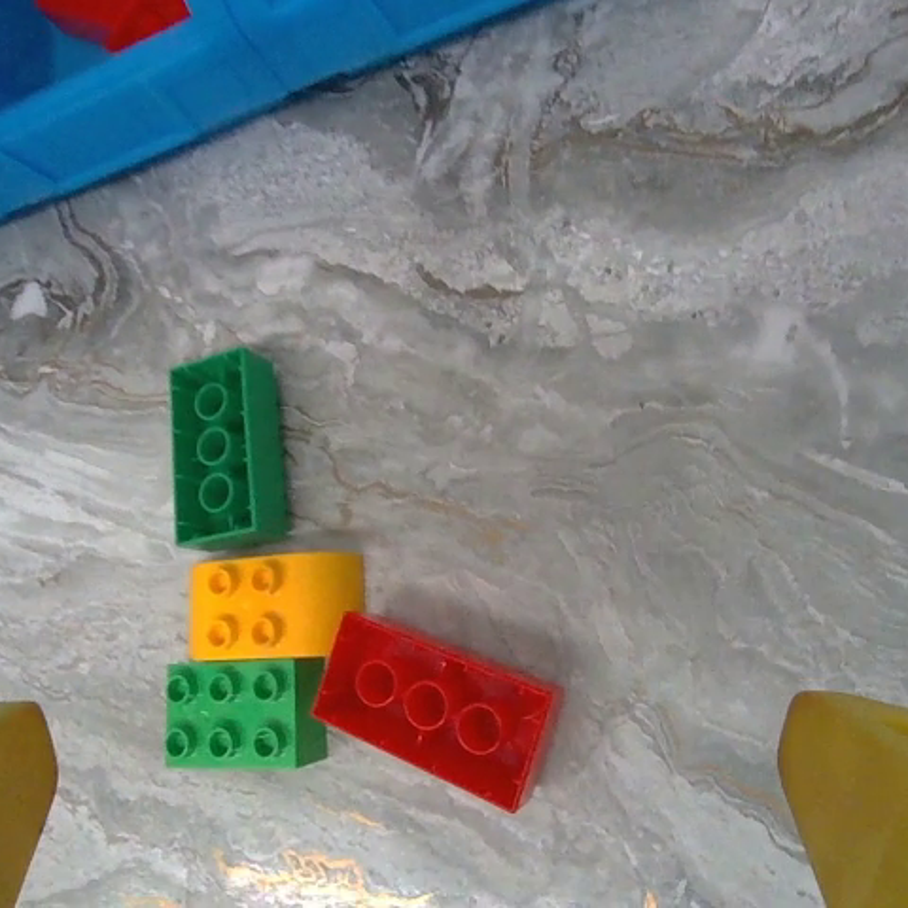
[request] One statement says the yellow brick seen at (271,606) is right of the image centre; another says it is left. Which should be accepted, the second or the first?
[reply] The second.
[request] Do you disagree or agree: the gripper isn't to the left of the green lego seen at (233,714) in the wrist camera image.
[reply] Agree.
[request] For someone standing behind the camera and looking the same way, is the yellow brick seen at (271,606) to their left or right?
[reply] Left.
